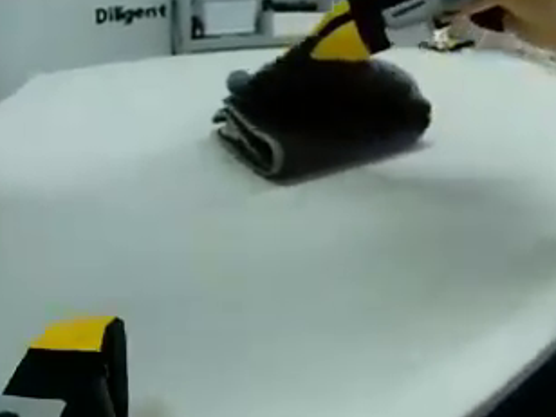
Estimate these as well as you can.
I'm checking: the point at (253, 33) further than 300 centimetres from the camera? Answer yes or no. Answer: no
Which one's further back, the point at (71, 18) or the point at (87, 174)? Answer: Farther: the point at (71, 18)
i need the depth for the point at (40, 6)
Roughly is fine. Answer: The camera is 198 centimetres from the point at (40, 6).
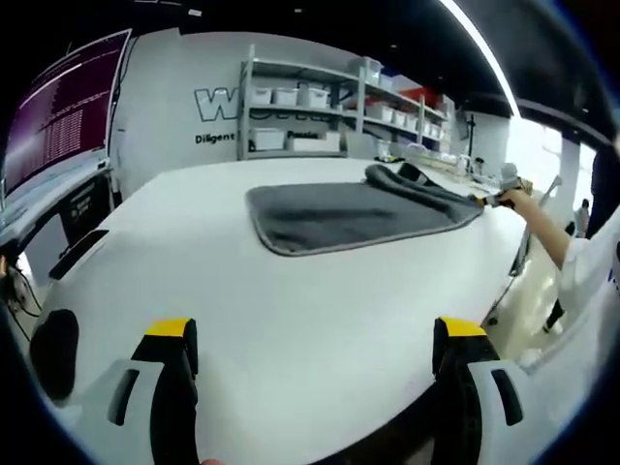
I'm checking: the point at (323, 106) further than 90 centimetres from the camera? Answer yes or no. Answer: yes
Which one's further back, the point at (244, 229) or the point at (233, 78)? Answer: Farther: the point at (233, 78)
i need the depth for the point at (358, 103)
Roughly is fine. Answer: The camera is 231 centimetres from the point at (358, 103).
